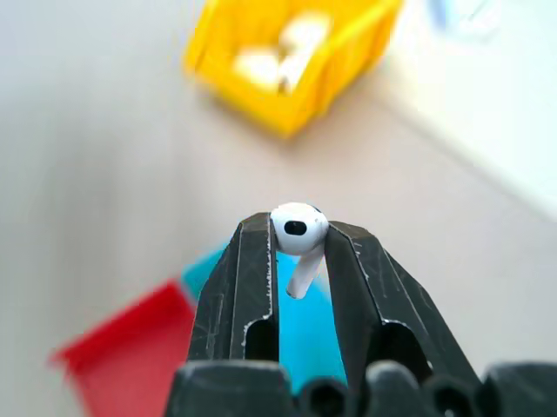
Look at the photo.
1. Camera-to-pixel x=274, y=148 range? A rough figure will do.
31 centimetres
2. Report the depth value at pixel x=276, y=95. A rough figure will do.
27 centimetres
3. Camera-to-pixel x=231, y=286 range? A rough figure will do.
7 centimetres
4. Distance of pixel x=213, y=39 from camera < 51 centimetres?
yes
